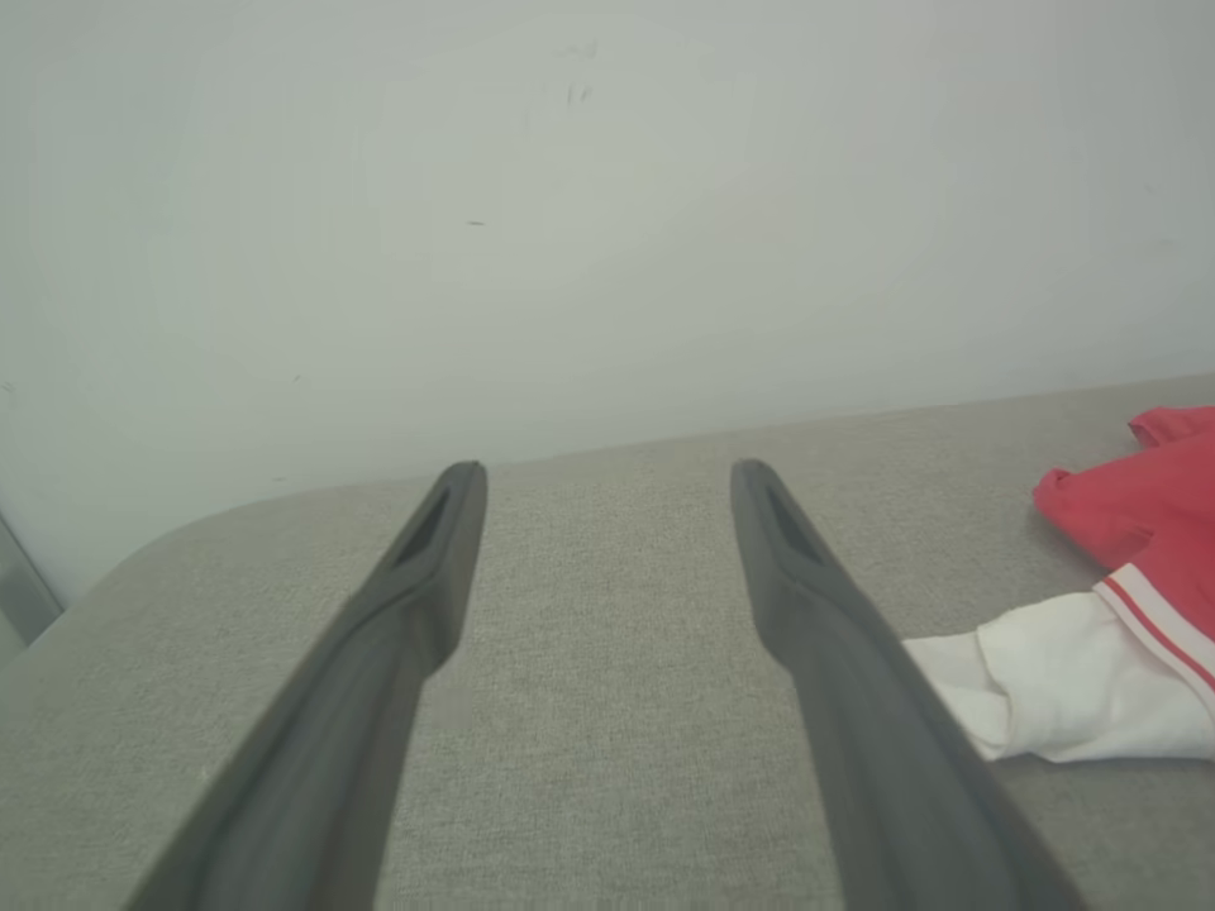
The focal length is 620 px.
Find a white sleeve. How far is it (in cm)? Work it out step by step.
Position in the image: (1053, 685)
Edge pixels: (1059, 596), (1062, 761)
Size in pixels = √((1062 - 1059)² + (761 - 596)²) = 165 px
Physical size ≈ 6.1 cm
Distance from the camera = focal length × physical size / size in pixels = 620 × 6.1 / 165 = 22.9 cm
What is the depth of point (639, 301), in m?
0.591
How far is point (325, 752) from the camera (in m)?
0.060
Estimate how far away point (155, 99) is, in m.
0.504
